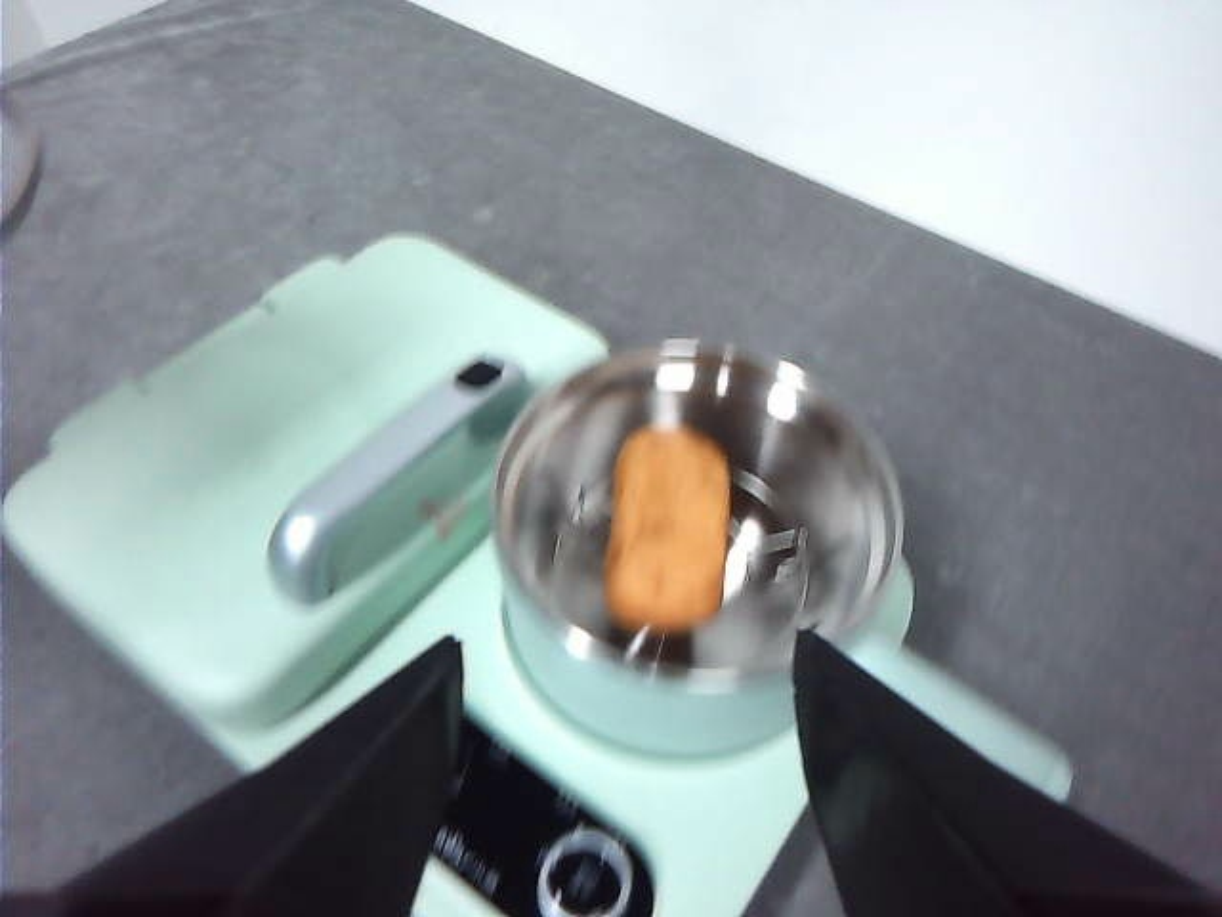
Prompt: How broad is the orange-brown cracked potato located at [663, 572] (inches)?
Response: 1.7 inches

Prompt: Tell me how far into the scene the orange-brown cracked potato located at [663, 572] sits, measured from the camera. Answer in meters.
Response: 0.313 meters

